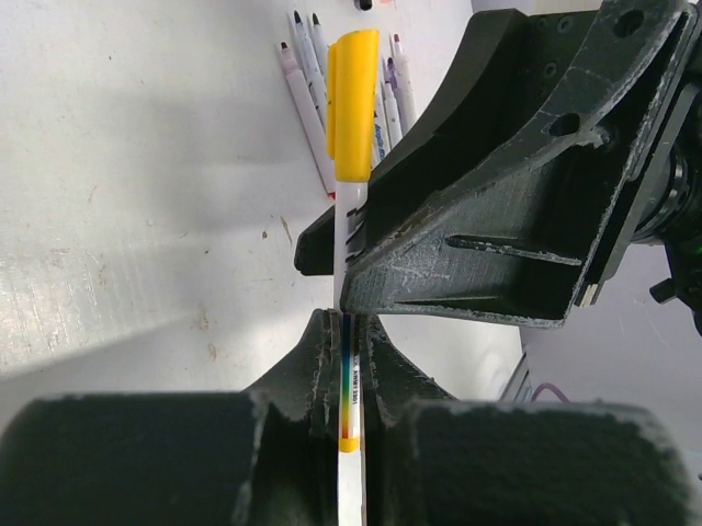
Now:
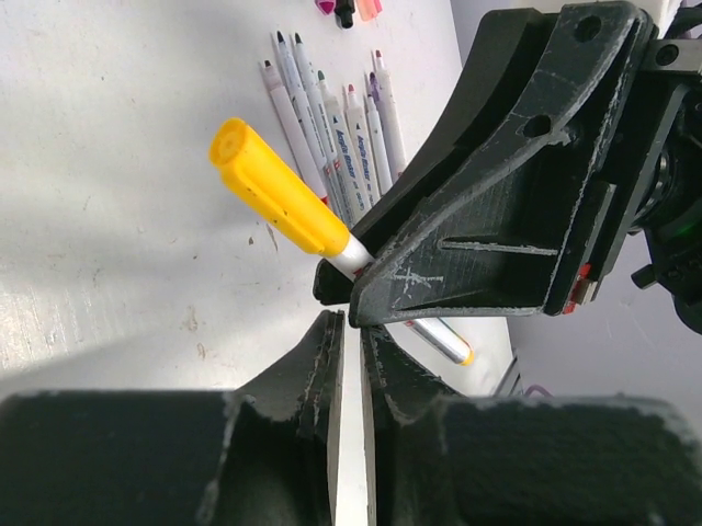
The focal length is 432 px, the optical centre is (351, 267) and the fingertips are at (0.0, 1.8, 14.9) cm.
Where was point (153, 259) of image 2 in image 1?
[162, 254]
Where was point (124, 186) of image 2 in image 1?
[132, 176]
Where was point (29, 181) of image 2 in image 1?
[29, 169]
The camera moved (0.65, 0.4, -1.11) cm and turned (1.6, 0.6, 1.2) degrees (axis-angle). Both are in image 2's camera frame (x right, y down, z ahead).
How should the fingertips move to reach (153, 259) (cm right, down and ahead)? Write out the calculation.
In image 1: (162, 254)
Lens distortion: small
Without the rotation = (162, 254) rotated by (-1.6, -0.6, -1.2) degrees = (157, 270)
Shift in y = 270 − 259 = 11 px
Pixels from centre = 270 − 267 = 3 px
Depth = (focal length × move down − pixels from centre × move ahead) ÷ shift = (432 × 0.4 − 3 × (-1.11)) ÷ 11 = (172.8 − (-3.33)) ÷ 11 = 176.13 ÷ 11 = 16.0 cm
Right of the camera = (x − centre x) × depth ÷ focal length = (153 − 351) × 16.0 ÷ 432 = -7.3 cm
Down from the camera = (y − centre y) × depth ÷ focal length = (259 − 267) × 16.0 ÷ 432 = -0.3 cm
Offset = (right, down, depth) − fingertips = (-7.3, -0.3, 16.0) − (0.0, 1.8, 14.9) = (-7.3, -2.1, 1.1) cm
Is that point where the fingertips would close? no
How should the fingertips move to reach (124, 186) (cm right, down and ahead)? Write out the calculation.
In image 1: (132, 176)
Lens distortion: small
Without the rotation = (132, 176) rotated by (-1.6, -0.6, -1.2) degrees = (126, 193)
Shift in y = 193 − 186 = 7 px, too small to triangulate
Estimated depth ≈ 16.1 cm
Right of the camera = (x − centre x) × depth ÷ focal length = (124 − 351) × 16.1 ÷ 432 = -8.5 cm
Down from the camera = (y − centre y) × depth ÷ focal length = (186 − 267) × 16.1 ÷ 432 = -3.0 cm
Offset = (right, down, depth) − fingertips = (-8.5, -3.0, 16.1) − (0.0, 1.8, 14.9) = (-8.5, -4.8, 1.2) cm
Is that point where the fingertips would close? no
